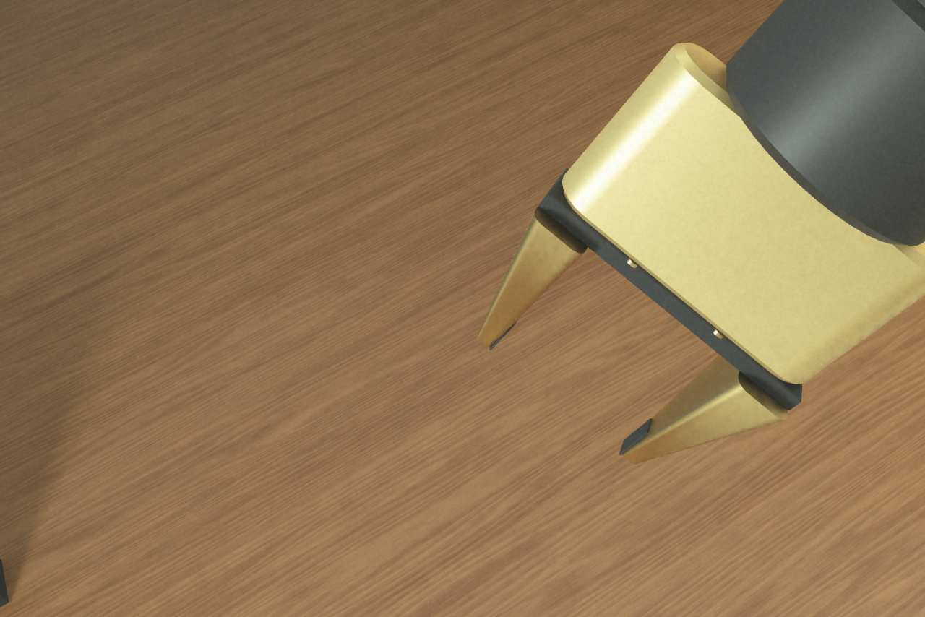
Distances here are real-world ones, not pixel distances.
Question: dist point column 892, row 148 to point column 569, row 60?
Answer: 82.9 inches

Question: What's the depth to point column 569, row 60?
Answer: 86.6 inches

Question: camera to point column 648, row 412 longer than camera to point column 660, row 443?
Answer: yes

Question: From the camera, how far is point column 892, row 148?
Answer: 7.6 inches

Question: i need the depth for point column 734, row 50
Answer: 82.1 inches

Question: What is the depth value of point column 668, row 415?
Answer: 11.3 inches

